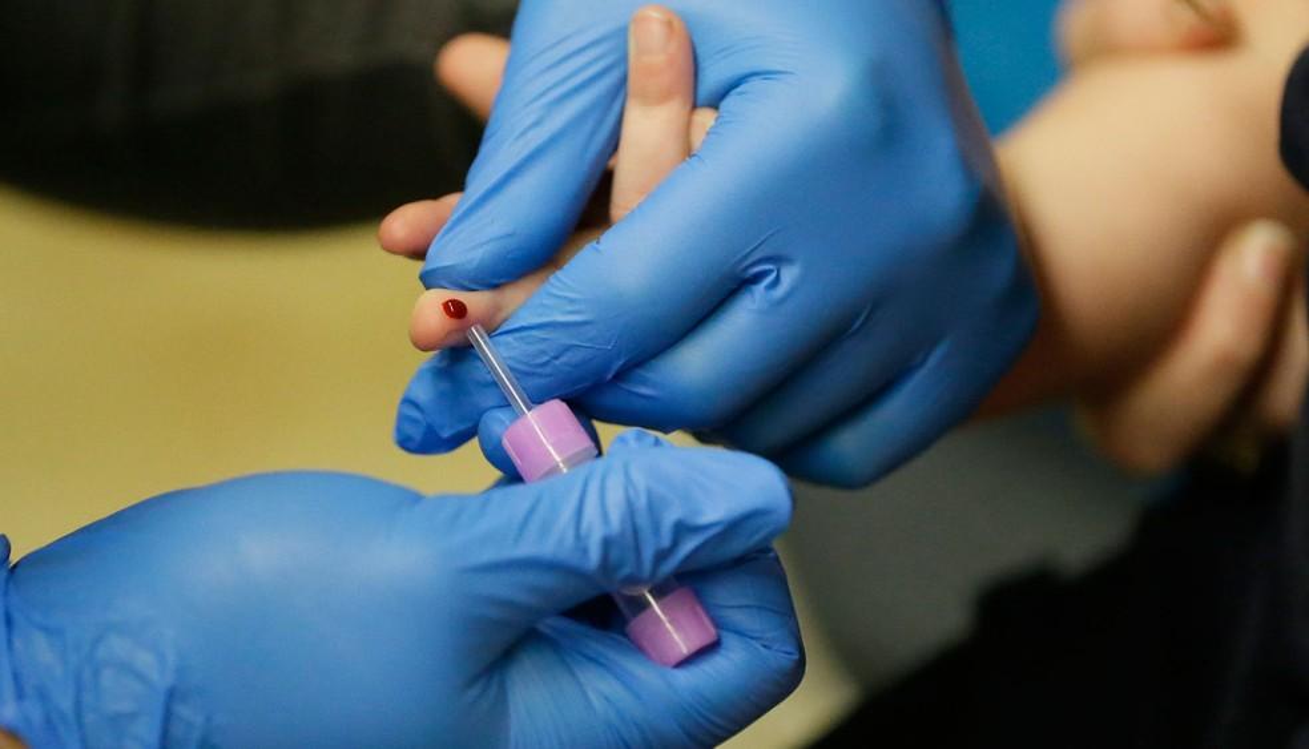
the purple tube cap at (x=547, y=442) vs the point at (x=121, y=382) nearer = The purple tube cap at (x=547, y=442)
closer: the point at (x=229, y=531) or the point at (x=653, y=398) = The point at (x=229, y=531)
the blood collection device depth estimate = 9.6 inches
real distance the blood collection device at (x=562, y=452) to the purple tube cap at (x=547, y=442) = 0.1 inches
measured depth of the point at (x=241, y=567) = 8.9 inches
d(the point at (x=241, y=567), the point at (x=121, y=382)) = 5.2 inches
